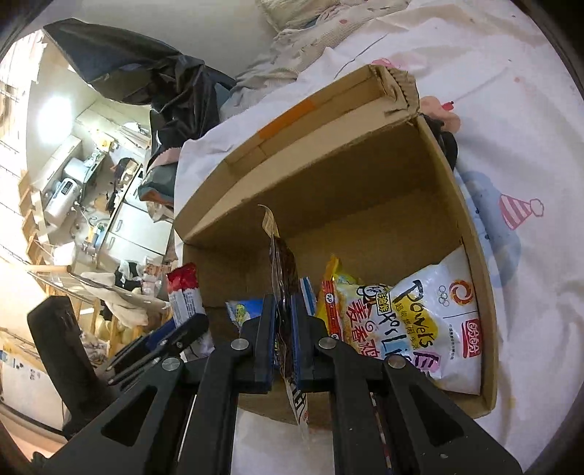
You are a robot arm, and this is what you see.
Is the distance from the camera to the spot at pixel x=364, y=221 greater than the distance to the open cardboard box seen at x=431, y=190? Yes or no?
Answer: yes
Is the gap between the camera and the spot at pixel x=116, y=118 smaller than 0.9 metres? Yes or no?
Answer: no
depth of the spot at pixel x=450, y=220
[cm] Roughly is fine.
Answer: It's roughly 16 centimetres from the lens.
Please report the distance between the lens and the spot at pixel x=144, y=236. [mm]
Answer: It's about 2327 millimetres away.
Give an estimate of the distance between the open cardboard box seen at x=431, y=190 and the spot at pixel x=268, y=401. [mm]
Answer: About 248 millimetres.
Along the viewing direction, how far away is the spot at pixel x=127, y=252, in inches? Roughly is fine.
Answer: I'd estimate 83 inches.
